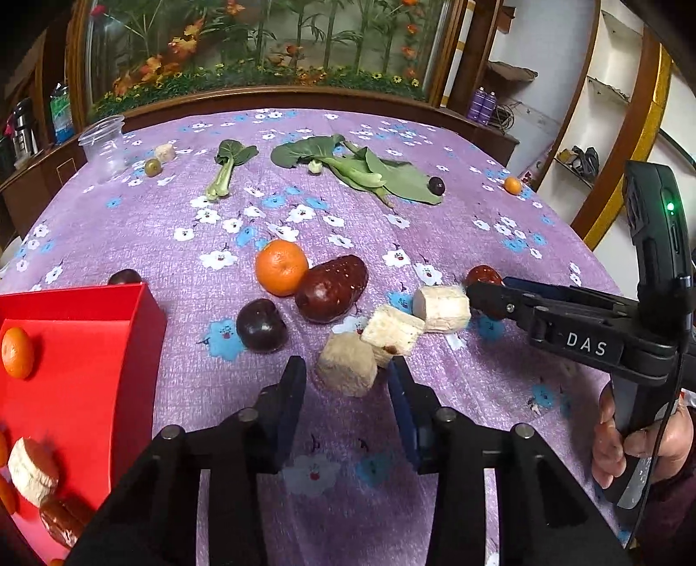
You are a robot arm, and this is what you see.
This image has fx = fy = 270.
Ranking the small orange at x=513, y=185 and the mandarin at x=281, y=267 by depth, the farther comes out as the small orange.
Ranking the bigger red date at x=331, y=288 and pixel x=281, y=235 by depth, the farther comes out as pixel x=281, y=235.
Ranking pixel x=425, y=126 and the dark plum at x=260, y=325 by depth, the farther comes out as pixel x=425, y=126.
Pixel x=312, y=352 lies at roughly 14.3 centimeters from the camera.
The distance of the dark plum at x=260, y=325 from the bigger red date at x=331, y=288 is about 4.2 centimeters.
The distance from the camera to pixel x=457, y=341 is 16.3 centimeters.
